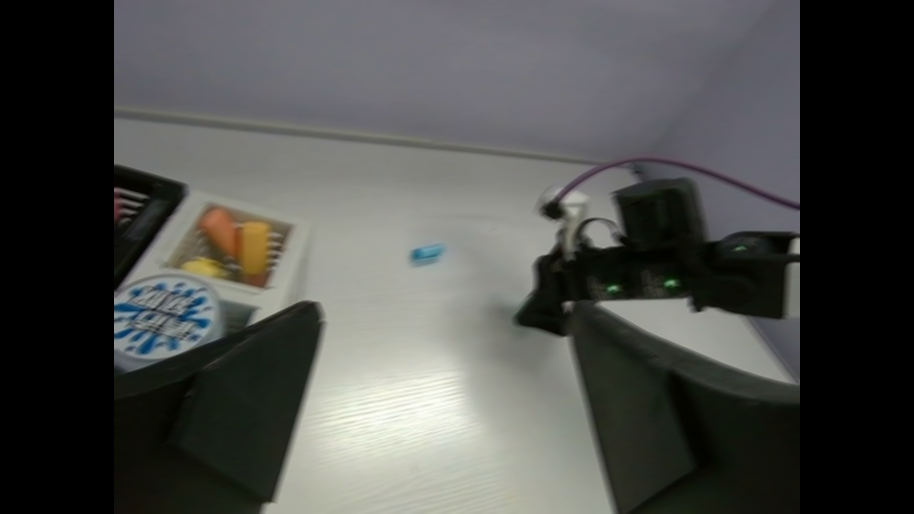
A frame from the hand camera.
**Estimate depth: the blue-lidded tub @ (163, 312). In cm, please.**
25.6

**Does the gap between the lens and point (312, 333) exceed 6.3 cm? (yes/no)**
Yes.

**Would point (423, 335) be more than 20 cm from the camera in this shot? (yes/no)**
Yes.

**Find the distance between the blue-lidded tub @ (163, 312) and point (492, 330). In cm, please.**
37.2

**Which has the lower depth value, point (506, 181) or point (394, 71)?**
point (394, 71)

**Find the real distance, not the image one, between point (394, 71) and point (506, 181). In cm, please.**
26.8

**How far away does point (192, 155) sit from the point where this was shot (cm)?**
55.2

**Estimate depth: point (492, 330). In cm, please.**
54.6

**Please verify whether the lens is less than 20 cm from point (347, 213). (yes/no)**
No.

